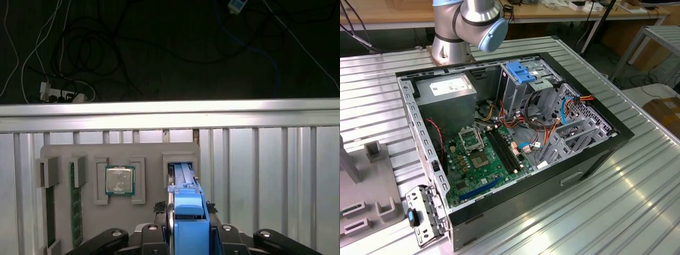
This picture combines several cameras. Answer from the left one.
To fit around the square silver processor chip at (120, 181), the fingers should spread 37 mm.
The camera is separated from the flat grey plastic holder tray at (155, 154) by 269 mm.
